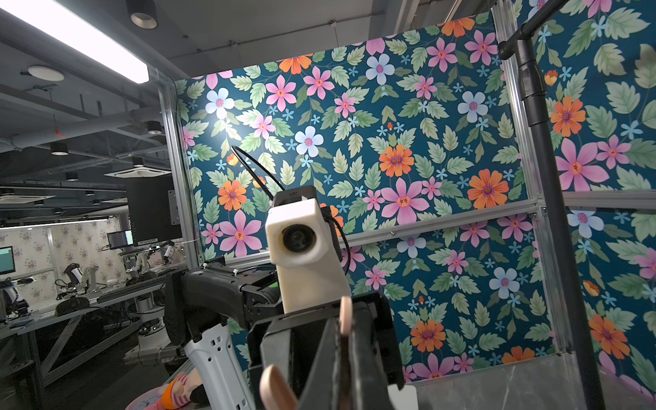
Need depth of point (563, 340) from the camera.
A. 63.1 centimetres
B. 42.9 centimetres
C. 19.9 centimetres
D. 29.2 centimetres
A
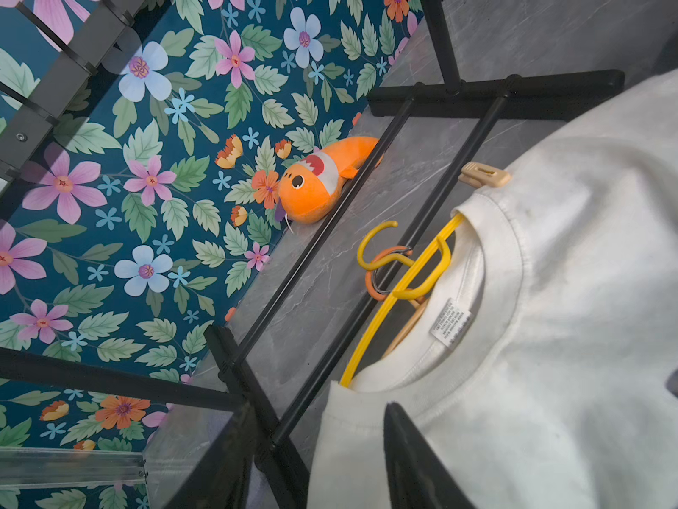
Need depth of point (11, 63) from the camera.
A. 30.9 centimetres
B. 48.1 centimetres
A
